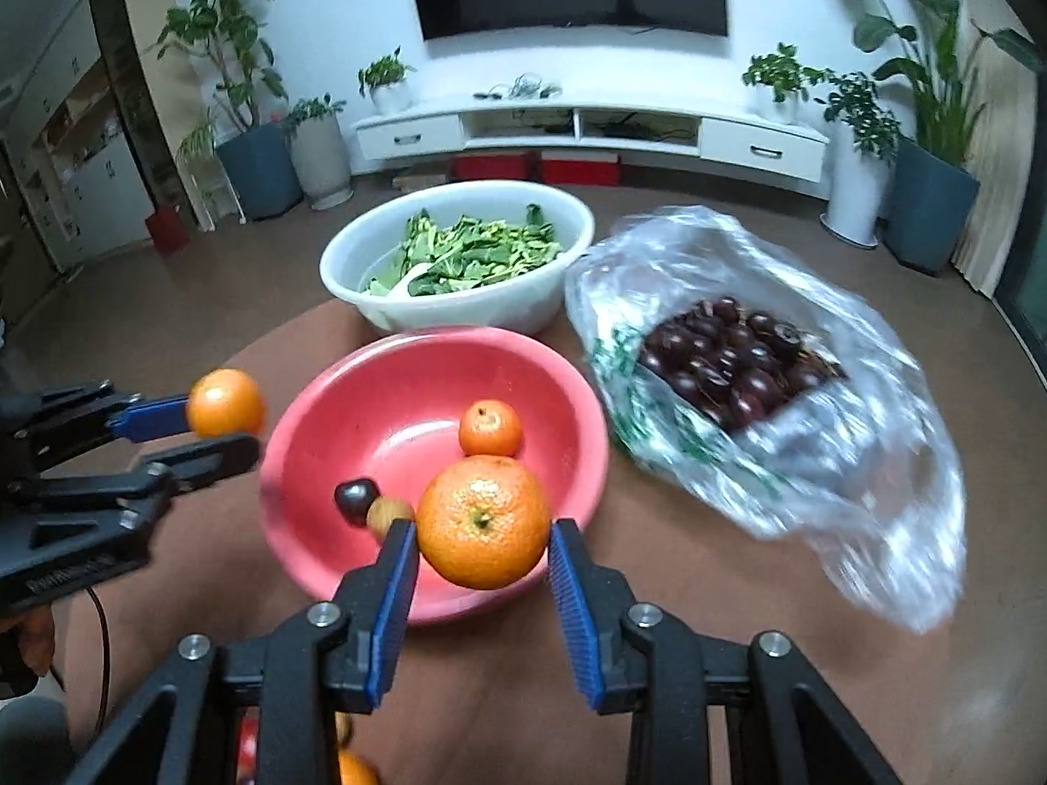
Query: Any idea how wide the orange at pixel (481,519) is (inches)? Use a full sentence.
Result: The span of the orange at pixel (481,519) from edge to edge is 1.4 inches.
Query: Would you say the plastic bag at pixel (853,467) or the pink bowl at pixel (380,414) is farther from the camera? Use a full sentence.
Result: Of the plastic bag at pixel (853,467) and the pink bowl at pixel (380,414), the camera is farther from the pink bowl.
